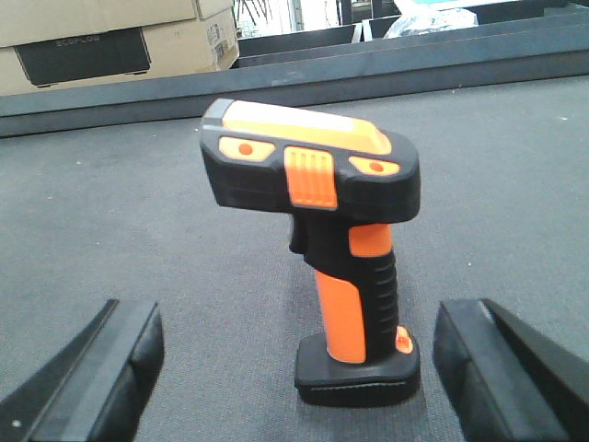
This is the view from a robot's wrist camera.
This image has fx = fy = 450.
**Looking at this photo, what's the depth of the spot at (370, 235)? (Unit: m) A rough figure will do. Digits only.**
0.23

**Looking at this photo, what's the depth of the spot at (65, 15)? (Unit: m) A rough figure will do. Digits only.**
0.81

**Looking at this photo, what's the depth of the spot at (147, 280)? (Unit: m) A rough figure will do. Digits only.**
0.43

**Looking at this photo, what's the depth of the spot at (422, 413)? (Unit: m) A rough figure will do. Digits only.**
0.27

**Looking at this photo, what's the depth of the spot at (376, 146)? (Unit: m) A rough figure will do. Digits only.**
0.21

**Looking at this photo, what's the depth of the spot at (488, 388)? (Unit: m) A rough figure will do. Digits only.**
0.08

